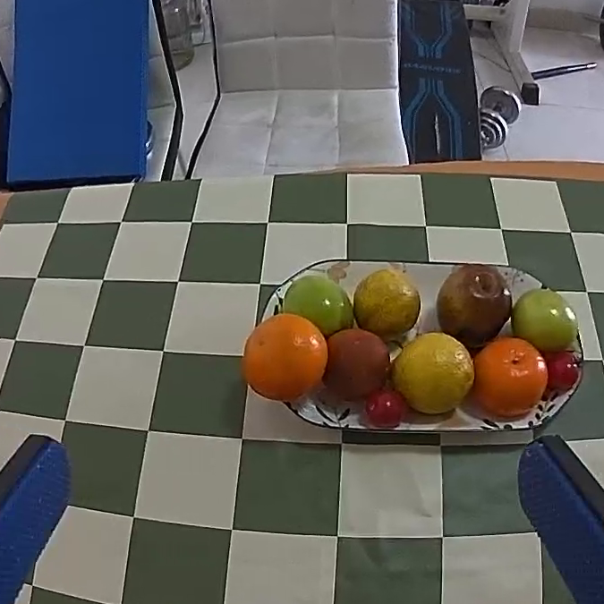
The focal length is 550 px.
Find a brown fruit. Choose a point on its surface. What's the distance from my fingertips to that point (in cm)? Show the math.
Where the fingertips would meet: at (289, 419), depth ≈ 13.1 cm
Brown fruit: at (473, 302), depth ≈ 41.0 cm
Forward = object depth - fingertip depth = 41.0 - 13.1 = 27.9 cm
Right of the fingertips ≈ 14.3 cm
Down from the fingertips ≈ -1.4 cm
Straight-line distance = √(forward² + right² + down²) = √(27.9² + 14.3² + (-1.4)²) = 31.4 cm
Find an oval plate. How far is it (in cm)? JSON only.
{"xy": [319, 407], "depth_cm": 41.5}
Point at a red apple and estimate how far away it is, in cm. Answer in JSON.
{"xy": [563, 367], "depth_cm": 39.0}
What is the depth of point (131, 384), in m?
0.453
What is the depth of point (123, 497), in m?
0.395
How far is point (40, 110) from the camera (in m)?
0.965
